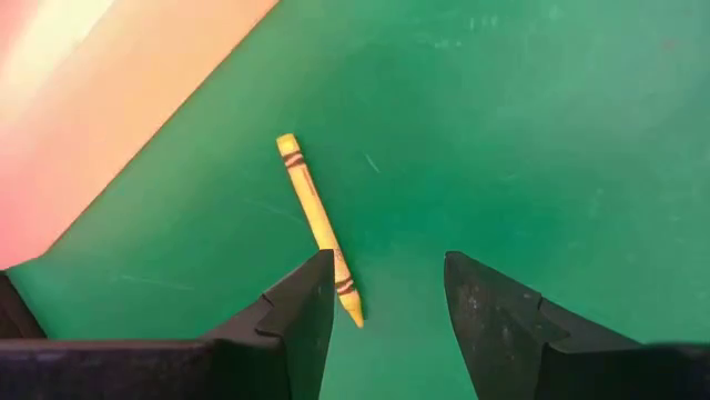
Prompt: If I wanted my jaws lined up with the lone yellow crayon at (320, 227), how far would I slide sideways?
1: right 0.027 m
2: left 0.027 m
Response: 2

Prompt: How far forward, along the gripper's axis, is the lone yellow crayon at (320, 227) from the tips of the jaws?
1: 0.027 m
2: 0.050 m
3: 0.089 m
Response: 2

